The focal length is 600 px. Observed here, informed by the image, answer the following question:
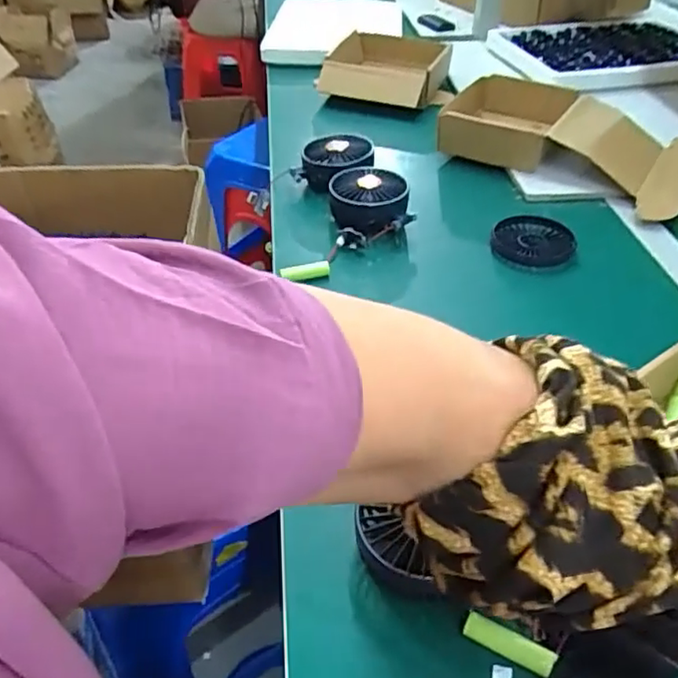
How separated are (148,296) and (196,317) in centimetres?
1.4

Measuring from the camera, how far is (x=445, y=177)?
0.784m

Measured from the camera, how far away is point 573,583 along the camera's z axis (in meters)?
0.209

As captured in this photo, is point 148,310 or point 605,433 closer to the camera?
point 148,310

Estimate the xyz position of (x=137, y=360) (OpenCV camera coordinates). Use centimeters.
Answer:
(-5.5, 0.6, 16.4)

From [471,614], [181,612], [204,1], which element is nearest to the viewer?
[471,614]

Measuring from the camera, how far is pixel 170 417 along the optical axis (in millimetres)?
172

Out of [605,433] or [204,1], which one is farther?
[204,1]

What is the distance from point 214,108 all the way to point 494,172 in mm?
1692

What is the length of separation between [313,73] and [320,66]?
0.099ft

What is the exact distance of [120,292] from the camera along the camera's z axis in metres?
0.168

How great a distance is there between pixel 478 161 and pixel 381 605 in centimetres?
58.2

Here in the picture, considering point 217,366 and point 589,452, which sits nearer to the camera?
point 217,366

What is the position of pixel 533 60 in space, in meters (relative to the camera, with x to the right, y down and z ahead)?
(0.314, -0.449, 0.990)

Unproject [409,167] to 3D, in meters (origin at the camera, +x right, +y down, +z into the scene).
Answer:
(0.093, -0.223, 0.798)

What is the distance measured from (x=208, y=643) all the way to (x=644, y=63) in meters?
1.194

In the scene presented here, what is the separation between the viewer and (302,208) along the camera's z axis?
735mm

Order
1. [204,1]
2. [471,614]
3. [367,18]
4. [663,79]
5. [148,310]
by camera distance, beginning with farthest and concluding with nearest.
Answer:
[204,1]
[367,18]
[663,79]
[471,614]
[148,310]

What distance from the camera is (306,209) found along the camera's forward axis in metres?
0.732

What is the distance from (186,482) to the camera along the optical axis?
18.3cm

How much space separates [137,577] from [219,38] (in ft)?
6.816

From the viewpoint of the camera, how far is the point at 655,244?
0.662m

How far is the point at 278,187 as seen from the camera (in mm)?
767
